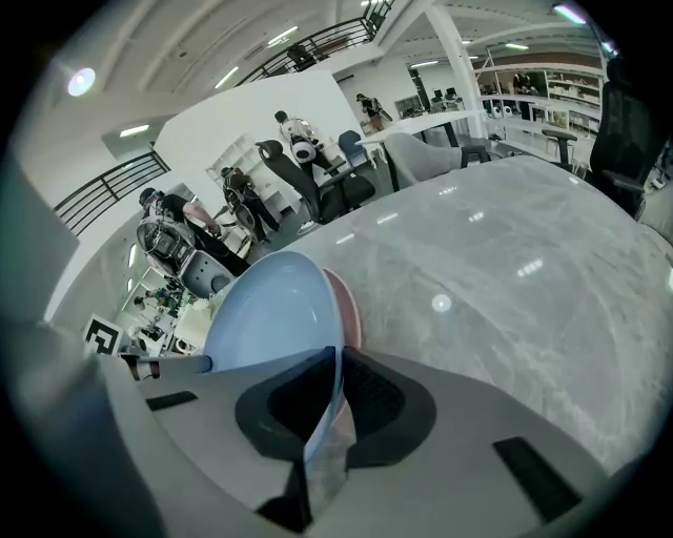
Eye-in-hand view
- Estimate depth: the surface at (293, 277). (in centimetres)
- The camera is 17.3 cm from the surface at (293, 277).
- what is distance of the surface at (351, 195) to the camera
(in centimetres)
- It's about 116.8 cm away.
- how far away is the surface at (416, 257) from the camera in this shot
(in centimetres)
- It's 19.5 cm away.
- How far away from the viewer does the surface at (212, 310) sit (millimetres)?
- Maybe 442 mm.
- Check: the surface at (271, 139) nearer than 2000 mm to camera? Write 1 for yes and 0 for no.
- 0
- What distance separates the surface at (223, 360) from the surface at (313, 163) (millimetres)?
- Roughly 2924 mm.
